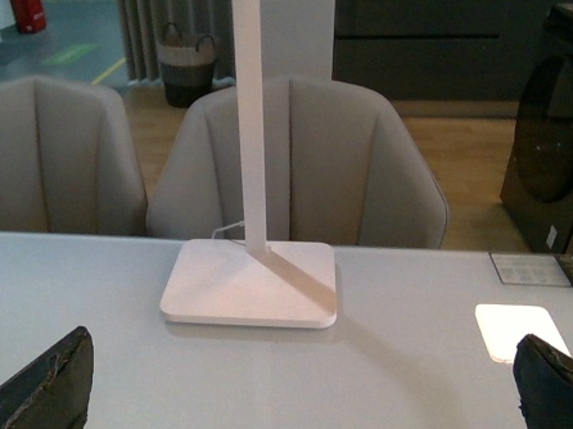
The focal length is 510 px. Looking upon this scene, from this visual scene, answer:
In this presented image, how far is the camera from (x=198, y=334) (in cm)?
62.5

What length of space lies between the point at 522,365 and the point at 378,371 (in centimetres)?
50.4

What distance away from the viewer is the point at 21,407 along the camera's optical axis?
0.236 feet

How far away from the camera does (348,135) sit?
91.5 centimetres

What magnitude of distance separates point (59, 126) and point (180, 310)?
521 millimetres

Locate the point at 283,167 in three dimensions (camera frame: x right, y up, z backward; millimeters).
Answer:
(-7, 86, -956)

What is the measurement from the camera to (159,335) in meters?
0.621

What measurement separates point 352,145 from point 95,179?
48.4cm

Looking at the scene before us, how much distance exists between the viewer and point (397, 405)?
53.6 centimetres

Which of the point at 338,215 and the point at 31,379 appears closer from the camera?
the point at 31,379

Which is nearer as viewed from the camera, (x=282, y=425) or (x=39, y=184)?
(x=282, y=425)

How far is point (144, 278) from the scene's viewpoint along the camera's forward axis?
722mm

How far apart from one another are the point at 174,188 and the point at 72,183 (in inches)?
9.78

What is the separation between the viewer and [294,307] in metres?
0.637

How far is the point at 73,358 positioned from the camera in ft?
0.283

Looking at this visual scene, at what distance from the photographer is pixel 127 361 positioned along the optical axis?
0.584 m

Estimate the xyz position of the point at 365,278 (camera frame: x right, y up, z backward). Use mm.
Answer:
(111, -90, -725)

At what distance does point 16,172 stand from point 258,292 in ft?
2.004

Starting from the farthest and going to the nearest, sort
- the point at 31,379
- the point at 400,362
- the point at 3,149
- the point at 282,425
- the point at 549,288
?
1. the point at 3,149
2. the point at 549,288
3. the point at 400,362
4. the point at 282,425
5. the point at 31,379

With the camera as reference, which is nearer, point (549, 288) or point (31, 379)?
point (31, 379)

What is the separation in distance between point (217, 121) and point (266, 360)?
459 mm

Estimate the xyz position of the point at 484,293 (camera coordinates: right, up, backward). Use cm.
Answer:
(26.7, -10.7, -69.9)

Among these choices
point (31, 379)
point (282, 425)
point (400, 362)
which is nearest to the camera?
point (31, 379)
